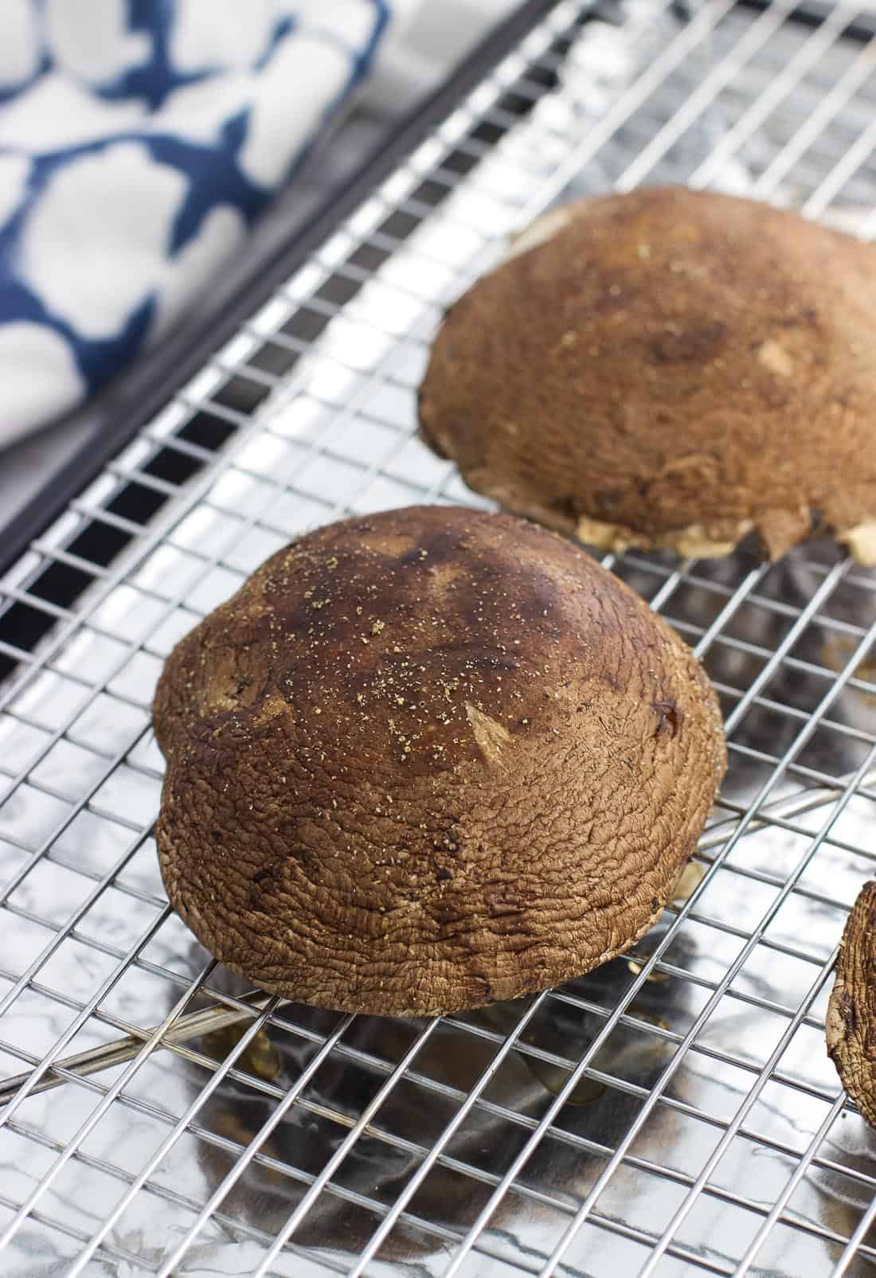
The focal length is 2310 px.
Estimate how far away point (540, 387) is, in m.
0.493
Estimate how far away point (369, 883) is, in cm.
40.3
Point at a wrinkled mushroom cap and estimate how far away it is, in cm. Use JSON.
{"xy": [431, 763], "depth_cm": 40.2}
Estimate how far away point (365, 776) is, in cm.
40.3
